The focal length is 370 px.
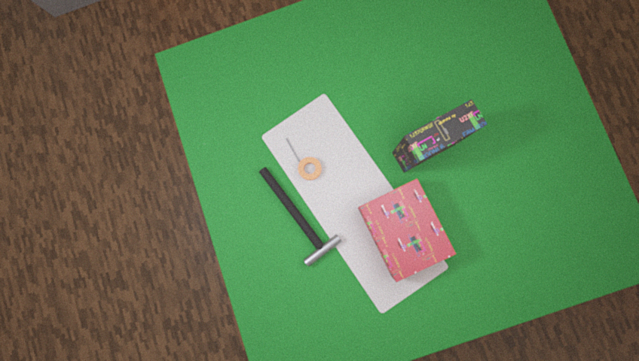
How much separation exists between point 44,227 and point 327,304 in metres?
1.54

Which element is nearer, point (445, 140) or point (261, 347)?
point (445, 140)

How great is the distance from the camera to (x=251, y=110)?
3.464ft

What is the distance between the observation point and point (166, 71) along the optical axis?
1.08 meters

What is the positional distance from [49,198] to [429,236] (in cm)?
179.4

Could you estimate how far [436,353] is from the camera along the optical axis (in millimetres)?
1614

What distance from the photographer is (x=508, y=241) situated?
97.8 cm

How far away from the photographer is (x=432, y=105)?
1027 mm

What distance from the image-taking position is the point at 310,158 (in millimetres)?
1012

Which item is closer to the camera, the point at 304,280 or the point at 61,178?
the point at 304,280

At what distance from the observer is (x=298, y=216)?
0.99 meters

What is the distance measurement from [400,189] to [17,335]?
192.0cm

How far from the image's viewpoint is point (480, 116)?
808mm

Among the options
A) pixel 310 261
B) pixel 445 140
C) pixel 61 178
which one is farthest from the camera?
pixel 61 178

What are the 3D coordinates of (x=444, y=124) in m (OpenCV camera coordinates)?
(0.270, -0.122, 0.811)

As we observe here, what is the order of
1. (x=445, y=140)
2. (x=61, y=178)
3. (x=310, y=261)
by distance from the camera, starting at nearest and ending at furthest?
(x=445, y=140), (x=310, y=261), (x=61, y=178)

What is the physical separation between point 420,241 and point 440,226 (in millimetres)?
60

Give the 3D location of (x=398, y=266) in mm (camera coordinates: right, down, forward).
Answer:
(188, 206, 893)

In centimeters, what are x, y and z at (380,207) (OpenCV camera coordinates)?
(14.9, 6.7, 91.0)

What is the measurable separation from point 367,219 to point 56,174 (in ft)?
5.41

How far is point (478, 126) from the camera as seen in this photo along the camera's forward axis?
806mm

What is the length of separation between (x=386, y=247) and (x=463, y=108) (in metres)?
0.36
